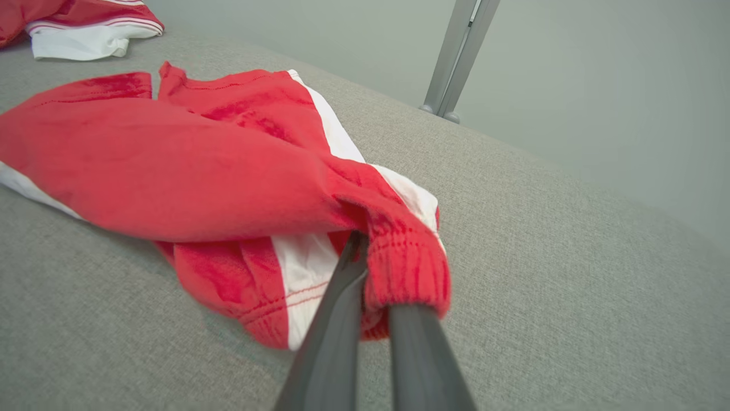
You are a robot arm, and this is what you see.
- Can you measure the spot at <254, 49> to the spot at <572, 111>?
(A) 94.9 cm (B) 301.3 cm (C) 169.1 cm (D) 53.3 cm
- D
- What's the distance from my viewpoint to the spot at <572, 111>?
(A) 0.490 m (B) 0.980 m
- A
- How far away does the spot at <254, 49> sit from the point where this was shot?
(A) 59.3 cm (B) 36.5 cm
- B
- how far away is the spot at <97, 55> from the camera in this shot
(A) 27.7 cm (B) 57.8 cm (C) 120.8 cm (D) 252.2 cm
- A
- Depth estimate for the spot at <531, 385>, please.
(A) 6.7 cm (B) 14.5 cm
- B
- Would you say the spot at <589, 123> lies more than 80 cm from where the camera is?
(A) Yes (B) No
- B
